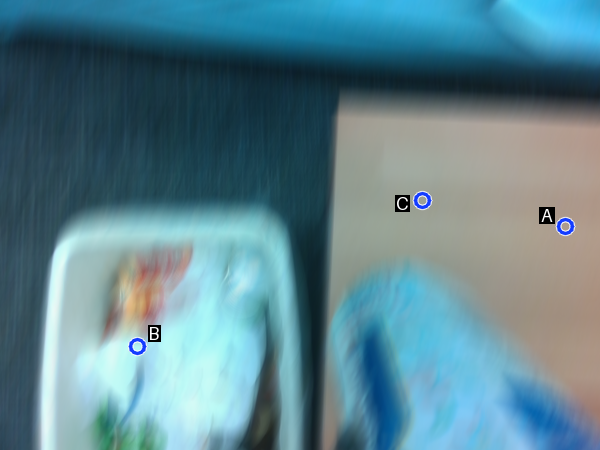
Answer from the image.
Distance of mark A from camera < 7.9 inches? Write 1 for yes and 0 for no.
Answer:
0
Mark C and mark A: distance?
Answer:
4.3 inches
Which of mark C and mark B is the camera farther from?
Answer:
Mark B
